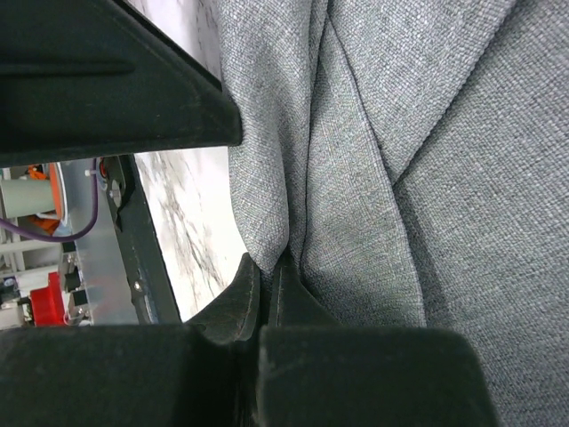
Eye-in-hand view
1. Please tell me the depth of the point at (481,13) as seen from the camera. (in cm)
It's roughly 8.3 cm from the lens.
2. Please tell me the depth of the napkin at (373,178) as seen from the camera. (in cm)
It's roughly 10.8 cm from the lens.
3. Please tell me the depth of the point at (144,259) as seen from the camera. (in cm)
It's roughly 35.2 cm from the lens.
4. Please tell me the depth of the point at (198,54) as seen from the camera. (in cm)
It's roughly 20.1 cm from the lens.
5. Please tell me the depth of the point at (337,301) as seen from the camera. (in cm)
It's roughly 12.6 cm from the lens.
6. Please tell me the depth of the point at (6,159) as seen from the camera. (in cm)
It's roughly 9.0 cm from the lens.
